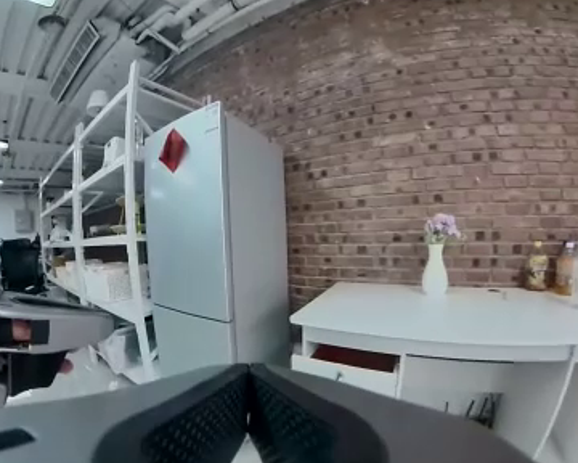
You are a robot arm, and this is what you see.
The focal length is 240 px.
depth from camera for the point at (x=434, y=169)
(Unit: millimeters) 1052 mm
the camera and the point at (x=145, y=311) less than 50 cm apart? no
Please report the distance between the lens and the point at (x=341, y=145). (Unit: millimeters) 1246 mm
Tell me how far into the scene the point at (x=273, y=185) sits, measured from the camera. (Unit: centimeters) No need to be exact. 121 cm
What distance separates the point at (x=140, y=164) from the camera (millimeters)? 1131 mm
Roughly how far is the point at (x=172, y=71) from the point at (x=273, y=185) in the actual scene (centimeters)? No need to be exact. 170 cm
